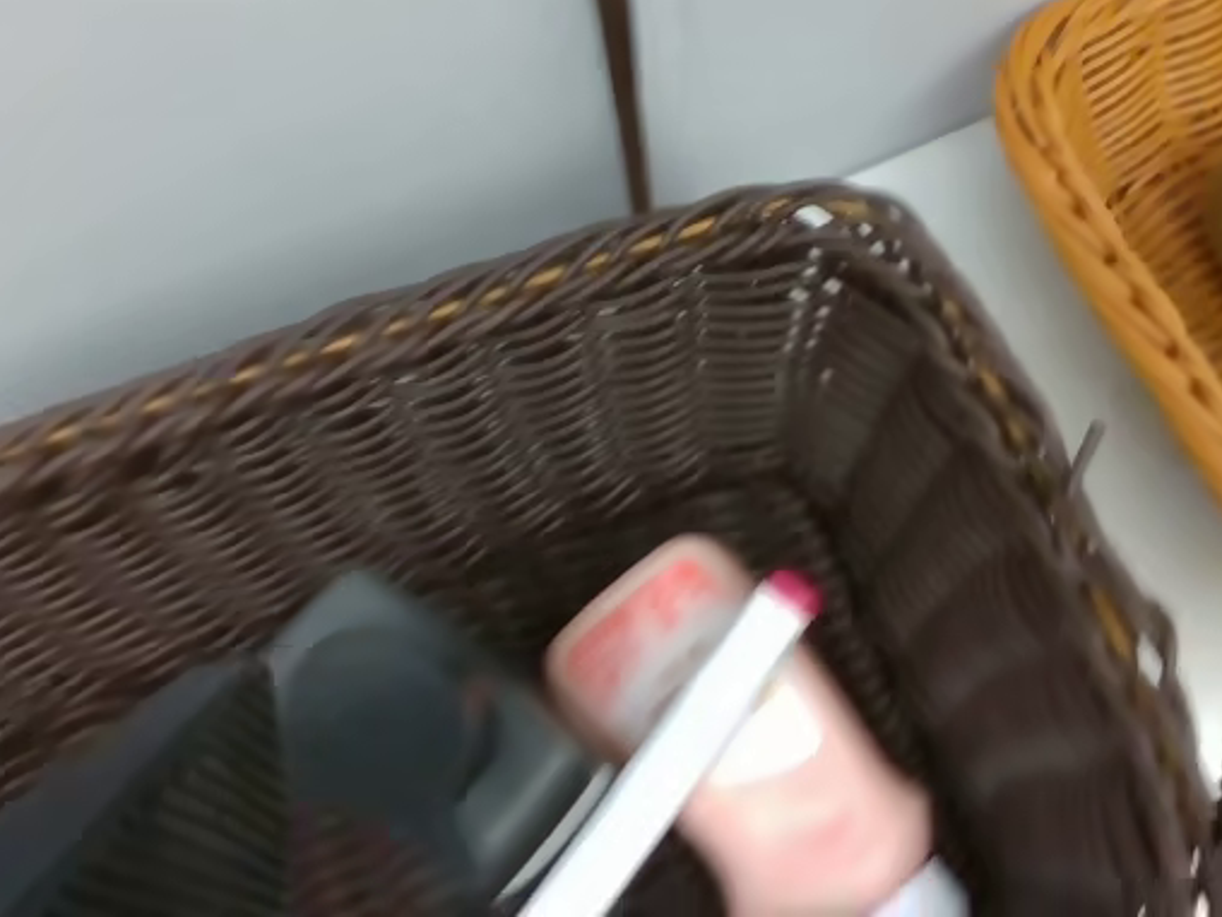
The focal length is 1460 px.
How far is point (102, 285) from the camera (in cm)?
36.1
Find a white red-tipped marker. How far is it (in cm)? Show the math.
Position in the image: (686, 737)
Edges: (645, 737), (703, 779)
Span in the image = sqrt((703 - 645)^2 + (779 - 737)^2) = 72 px
Physical span: about 1.6 cm
Distance = focal length * physical span / span in the image = 1460 * 1.6 / 72 = 32.4 cm
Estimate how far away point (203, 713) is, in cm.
10.1
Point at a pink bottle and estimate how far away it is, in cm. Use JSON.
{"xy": [814, 812], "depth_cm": 32.4}
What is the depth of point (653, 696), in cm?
33.4
